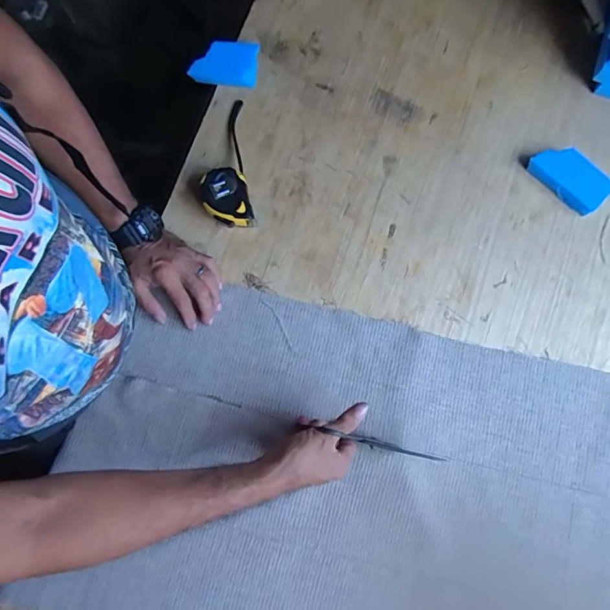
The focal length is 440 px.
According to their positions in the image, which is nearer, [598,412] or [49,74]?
[49,74]

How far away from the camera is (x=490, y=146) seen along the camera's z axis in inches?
26.29

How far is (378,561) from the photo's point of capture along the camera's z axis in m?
0.569

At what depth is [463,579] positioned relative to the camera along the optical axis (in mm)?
567

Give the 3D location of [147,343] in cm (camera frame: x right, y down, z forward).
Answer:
(-21.8, 5.3, 60.7)

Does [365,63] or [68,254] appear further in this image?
[365,63]

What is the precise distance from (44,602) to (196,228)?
1.729ft

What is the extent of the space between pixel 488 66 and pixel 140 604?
91.3 cm

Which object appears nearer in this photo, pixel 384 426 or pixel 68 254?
pixel 68 254

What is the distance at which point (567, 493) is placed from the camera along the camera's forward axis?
0.587 metres

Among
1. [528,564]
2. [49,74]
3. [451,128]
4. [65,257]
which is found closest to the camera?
[65,257]

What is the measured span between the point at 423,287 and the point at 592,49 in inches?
18.60

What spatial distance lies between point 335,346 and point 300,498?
0.679 feet

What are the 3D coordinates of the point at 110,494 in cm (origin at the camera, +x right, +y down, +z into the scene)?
(-17.6, 17.2, 39.8)

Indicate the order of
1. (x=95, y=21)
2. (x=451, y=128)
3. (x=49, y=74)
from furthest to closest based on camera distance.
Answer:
1. (x=95, y=21)
2. (x=451, y=128)
3. (x=49, y=74)

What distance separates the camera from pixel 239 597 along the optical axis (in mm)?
560

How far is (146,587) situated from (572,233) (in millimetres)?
758

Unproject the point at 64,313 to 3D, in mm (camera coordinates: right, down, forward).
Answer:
(-202, 7, 369)

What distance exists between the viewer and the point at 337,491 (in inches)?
22.92

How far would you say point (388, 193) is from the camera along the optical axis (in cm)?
65.6

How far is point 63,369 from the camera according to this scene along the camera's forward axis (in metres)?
0.388

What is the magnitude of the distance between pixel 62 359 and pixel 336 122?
1.691 ft

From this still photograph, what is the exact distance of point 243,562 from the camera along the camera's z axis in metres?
0.566
